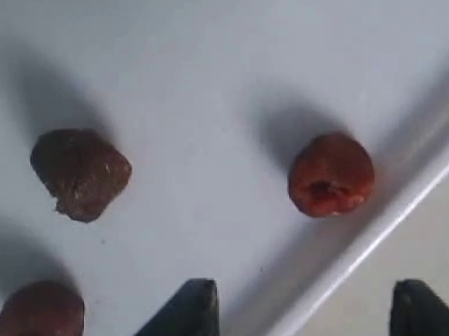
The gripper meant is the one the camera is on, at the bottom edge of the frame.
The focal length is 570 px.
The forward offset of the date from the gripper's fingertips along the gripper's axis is 0.05 m.
